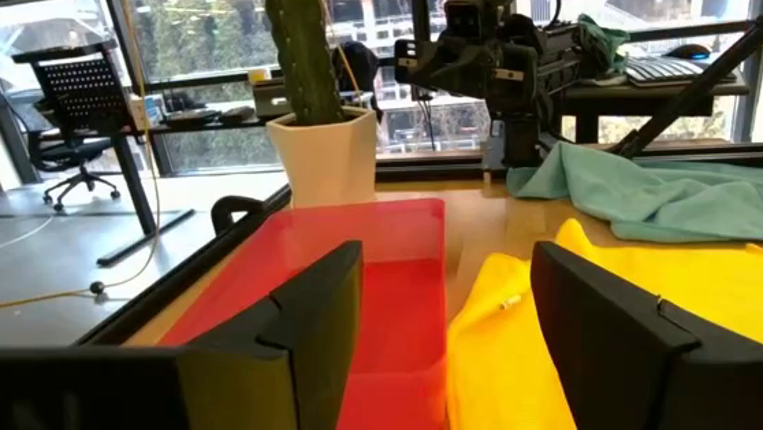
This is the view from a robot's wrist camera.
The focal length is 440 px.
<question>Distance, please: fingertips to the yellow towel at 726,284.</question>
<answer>38.9cm.</answer>
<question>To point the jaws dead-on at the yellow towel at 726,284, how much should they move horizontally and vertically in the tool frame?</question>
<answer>26.7cm right and 15.5cm down.</answer>
